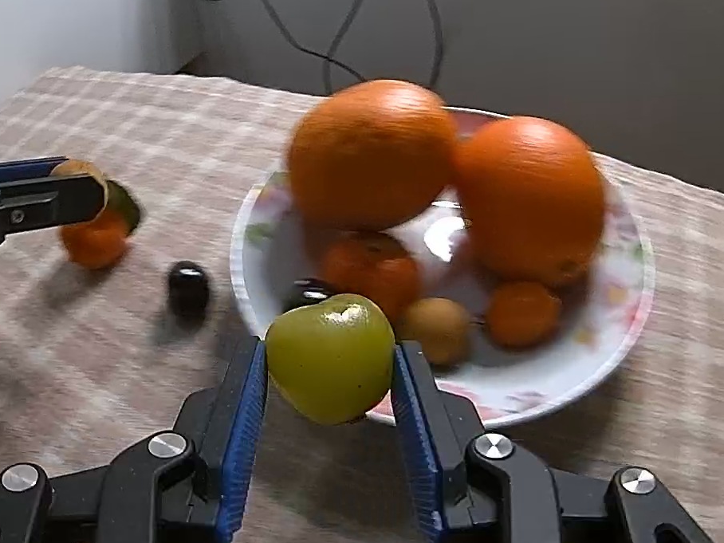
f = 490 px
estimated width of the green fruit at x=330, y=352: 3.1 cm
distance between the dark fruit at x=189, y=281 and the green fruit at x=330, y=352: 11.4 cm
nearer item, the green fruit at x=330, y=352 vs the dark fruit at x=189, y=281: the green fruit
